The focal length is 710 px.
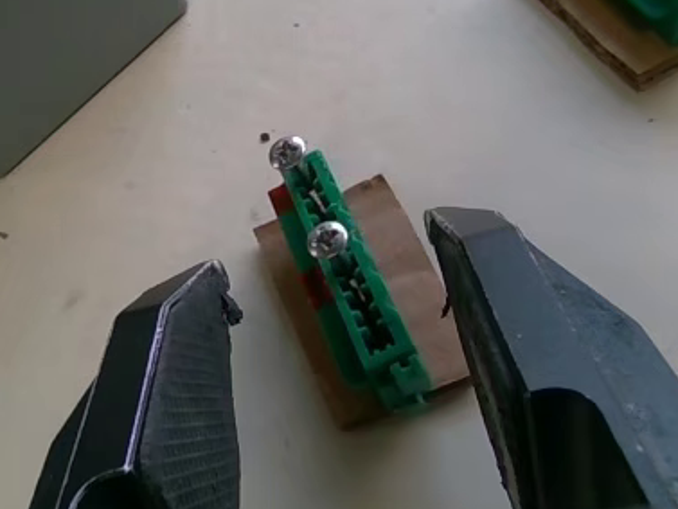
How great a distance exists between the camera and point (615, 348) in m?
0.068

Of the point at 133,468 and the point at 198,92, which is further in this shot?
the point at 198,92

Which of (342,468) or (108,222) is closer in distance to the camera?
(342,468)

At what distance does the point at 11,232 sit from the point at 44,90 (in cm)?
3.5

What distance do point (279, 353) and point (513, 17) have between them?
9.3 cm

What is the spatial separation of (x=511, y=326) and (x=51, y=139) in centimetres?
14.2

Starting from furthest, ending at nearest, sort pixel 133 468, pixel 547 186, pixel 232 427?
1. pixel 547 186
2. pixel 232 427
3. pixel 133 468

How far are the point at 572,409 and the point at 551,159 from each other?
8.4 centimetres

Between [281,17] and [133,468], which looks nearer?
[133,468]

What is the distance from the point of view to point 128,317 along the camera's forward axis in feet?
0.267

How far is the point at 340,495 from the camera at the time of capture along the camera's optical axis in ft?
0.376

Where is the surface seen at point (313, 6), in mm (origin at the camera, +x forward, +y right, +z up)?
(171, -6, 61)

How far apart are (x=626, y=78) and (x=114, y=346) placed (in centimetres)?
11.8

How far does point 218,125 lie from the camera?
160 millimetres

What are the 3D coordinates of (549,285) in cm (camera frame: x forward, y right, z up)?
(7.5, 2.1, -0.3)

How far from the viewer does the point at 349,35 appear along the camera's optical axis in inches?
6.47

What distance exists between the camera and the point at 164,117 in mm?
165

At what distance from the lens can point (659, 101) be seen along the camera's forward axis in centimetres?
14.3

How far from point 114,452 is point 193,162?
10.4cm

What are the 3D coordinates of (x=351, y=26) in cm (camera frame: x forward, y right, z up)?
(16.6, 0.3, 5.4)

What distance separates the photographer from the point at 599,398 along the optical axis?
0.206 ft

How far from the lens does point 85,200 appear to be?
165 millimetres

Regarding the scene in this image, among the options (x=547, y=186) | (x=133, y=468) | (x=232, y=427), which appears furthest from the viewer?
(x=547, y=186)
